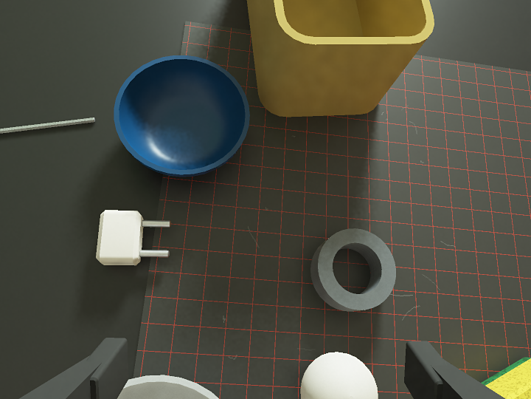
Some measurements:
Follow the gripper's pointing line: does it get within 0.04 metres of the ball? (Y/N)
N.
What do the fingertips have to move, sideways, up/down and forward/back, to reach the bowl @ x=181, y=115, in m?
Approximately 0.060 metres left, 0.086 metres up and 0.176 metres forward.
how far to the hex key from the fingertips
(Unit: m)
The fingertips are 0.233 metres from the hex key.
